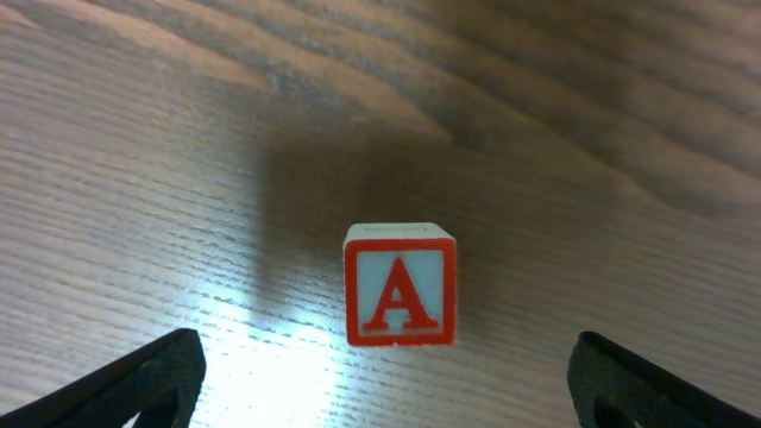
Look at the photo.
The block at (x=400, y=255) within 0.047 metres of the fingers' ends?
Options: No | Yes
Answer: Yes
